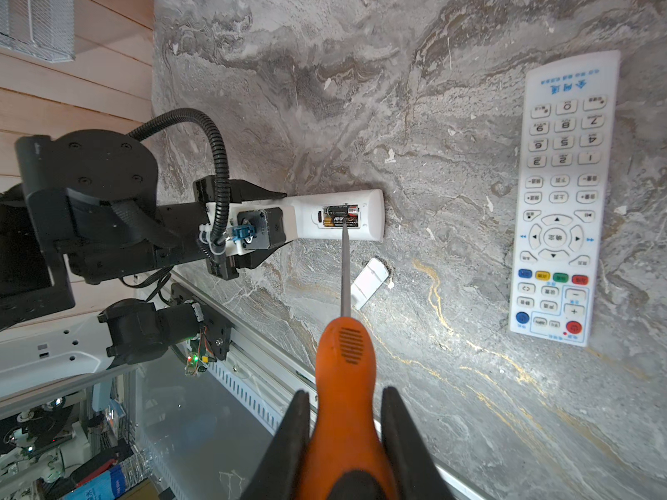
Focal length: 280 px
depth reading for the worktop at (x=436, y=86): 9.8 inches
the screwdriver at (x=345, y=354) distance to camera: 3.3 inches
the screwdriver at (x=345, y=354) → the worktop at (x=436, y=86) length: 9.9 inches
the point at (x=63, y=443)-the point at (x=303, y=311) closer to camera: the point at (x=303, y=311)
